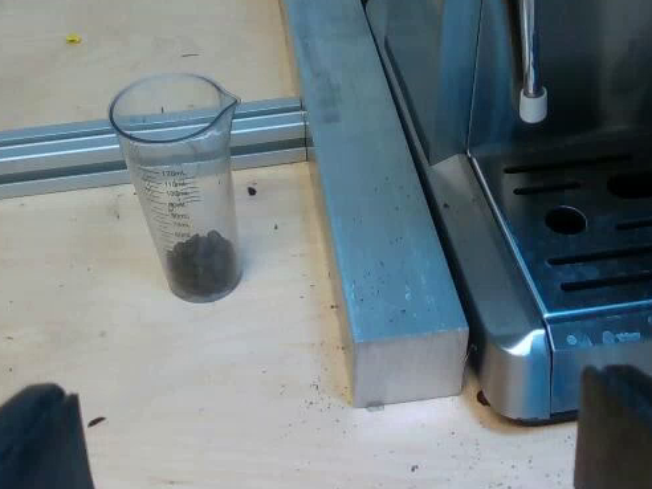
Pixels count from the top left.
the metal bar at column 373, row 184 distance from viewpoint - 40.9 centimeters
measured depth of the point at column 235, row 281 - 42.8 centimeters
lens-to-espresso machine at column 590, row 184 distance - 39.4 centimeters
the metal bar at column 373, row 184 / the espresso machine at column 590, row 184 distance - 10.5 centimeters
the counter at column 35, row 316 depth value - 42.0 centimeters
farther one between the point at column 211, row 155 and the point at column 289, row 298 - the point at column 289, row 298
